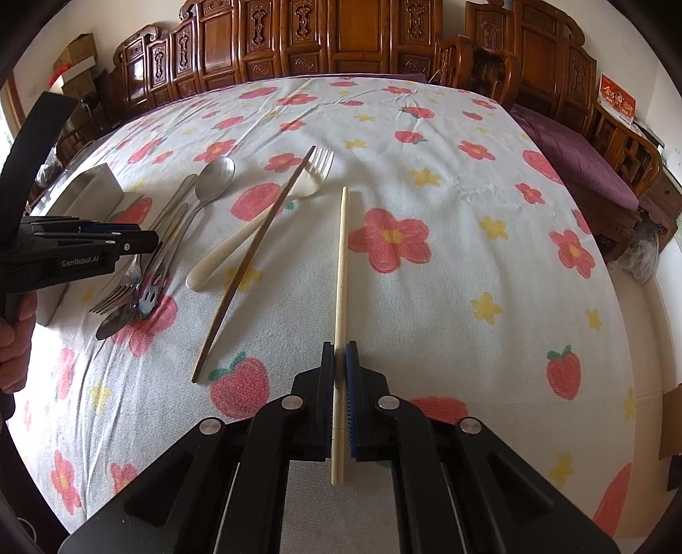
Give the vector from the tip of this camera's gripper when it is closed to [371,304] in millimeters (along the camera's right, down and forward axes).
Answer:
(16, -27, 15)

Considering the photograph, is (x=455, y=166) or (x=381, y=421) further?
(x=455, y=166)

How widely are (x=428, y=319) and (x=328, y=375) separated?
0.069m

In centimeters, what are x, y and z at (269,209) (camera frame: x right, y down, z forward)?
(-5.1, -5.7, 18.1)

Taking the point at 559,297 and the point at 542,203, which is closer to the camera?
the point at 559,297

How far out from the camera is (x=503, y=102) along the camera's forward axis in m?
0.432

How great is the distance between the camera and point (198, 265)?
0.155 meters

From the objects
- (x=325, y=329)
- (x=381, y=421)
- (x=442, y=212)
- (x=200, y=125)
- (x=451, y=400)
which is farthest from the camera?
(x=200, y=125)

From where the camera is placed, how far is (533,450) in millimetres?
91

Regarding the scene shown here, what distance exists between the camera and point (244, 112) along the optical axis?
0.331m

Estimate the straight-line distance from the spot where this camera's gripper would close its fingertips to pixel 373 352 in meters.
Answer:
0.017

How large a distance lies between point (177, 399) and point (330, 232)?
0.142 metres

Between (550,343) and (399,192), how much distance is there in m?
0.157

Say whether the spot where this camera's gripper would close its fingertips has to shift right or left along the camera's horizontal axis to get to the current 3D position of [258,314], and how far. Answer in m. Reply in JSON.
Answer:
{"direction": "left", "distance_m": 0.047}

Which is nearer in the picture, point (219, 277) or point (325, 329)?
point (325, 329)

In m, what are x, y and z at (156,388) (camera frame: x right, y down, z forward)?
(-0.108, 0.060, 0.119)

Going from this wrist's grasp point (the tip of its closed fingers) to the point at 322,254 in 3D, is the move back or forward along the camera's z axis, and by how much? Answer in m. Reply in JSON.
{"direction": "forward", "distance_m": 0.035}

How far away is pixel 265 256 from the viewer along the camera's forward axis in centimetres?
16.6

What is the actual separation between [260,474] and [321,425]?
0.088ft

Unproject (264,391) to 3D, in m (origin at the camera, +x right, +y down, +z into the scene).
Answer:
(-0.037, 0.052, 0.120)

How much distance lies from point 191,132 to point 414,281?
407 mm

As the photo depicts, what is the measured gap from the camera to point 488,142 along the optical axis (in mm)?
254

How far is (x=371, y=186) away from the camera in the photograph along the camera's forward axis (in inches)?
7.87

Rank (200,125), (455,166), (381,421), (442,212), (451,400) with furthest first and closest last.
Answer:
(200,125)
(455,166)
(442,212)
(451,400)
(381,421)

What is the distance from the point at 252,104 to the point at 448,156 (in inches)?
13.42

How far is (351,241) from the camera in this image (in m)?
0.169

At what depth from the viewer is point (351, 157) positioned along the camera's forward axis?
0.743 feet
